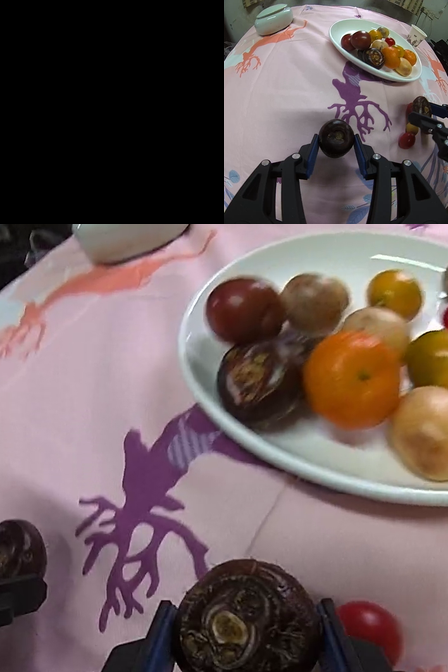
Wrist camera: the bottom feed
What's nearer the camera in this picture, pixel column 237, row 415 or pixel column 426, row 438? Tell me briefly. Pixel column 426, row 438 is nearer the lens.
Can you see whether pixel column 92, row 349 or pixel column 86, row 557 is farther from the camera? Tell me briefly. Pixel column 92, row 349, I'd say.
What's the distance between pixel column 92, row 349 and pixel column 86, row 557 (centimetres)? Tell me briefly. 17.7 centimetres
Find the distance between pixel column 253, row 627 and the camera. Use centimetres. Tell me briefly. Maybe 9.4 centimetres.
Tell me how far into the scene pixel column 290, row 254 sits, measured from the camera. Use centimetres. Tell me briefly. Roughly 28.4 centimetres from the viewpoint.
